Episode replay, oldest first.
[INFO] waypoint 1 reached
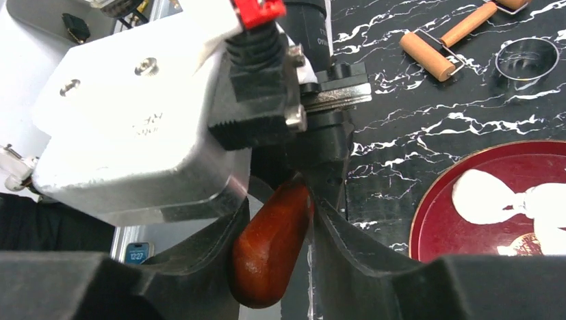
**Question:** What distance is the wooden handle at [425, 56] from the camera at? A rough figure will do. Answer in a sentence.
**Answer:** The depth is 488 millimeters.

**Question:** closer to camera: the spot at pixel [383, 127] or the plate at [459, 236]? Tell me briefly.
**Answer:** The plate at [459, 236], it seems.

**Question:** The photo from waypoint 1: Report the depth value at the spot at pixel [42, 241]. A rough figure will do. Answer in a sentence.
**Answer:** That's 809 millimeters.

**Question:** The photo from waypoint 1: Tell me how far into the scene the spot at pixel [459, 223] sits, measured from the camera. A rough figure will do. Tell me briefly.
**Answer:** Close to 404 millimeters.

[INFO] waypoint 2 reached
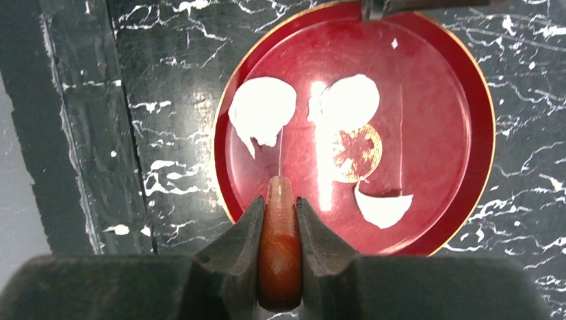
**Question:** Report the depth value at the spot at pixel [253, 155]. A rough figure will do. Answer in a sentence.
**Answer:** I'd say 331 millimeters.

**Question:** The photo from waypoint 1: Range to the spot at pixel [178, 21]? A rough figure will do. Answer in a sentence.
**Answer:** It's 67 millimeters away.

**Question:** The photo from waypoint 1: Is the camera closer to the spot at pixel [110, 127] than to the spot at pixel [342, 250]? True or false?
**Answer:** True.

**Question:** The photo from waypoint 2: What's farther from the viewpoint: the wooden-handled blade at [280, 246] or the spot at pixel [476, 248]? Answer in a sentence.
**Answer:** The spot at pixel [476, 248] is farther.

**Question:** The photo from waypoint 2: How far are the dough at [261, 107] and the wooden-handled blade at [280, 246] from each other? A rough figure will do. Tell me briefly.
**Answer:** ~236 millimeters

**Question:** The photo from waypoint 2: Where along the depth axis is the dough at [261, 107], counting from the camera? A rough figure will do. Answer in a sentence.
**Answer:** It's about 318 millimeters away.

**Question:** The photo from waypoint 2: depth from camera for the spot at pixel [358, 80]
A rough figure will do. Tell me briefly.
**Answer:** 315 millimeters or so.

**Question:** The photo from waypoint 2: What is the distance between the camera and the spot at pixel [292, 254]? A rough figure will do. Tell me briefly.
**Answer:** Looks like 96 millimeters.

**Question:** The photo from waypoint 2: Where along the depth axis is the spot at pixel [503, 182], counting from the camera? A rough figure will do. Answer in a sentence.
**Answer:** The camera is 352 millimeters from the spot at pixel [503, 182].

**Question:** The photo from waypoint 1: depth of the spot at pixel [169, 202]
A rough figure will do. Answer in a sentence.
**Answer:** Its depth is about 68 millimeters.

